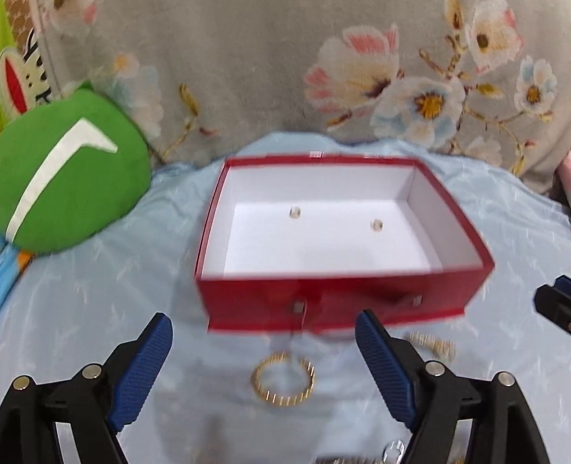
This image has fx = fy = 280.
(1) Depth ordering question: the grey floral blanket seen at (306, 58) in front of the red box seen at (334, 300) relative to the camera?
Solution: no
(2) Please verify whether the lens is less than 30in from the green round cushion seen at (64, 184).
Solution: yes
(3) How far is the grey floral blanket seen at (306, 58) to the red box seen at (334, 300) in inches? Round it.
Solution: approximately 16in
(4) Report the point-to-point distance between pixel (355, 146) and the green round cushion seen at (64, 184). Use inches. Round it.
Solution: approximately 22in
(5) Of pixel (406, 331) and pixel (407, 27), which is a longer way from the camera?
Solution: pixel (407, 27)
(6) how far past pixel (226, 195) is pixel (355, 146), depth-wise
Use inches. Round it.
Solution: approximately 5in
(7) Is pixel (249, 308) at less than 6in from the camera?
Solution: no
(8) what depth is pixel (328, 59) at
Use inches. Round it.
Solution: approximately 16in
